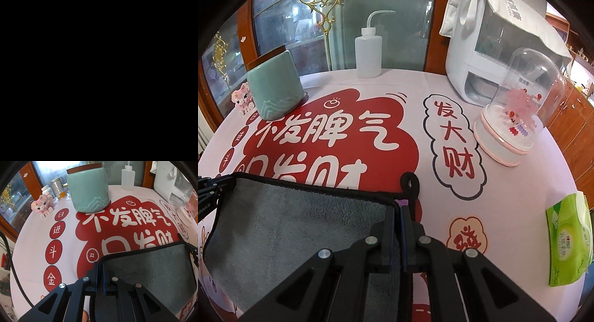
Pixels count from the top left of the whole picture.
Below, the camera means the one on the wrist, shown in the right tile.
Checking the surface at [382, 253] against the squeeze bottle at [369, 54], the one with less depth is the surface at [382, 253].
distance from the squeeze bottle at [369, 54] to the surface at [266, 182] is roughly 320 mm
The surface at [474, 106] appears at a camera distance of 272 mm.
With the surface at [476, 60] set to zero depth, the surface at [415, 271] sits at -118 mm.
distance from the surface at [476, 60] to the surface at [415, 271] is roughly 294 mm
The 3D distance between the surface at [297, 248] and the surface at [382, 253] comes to 101 mm.
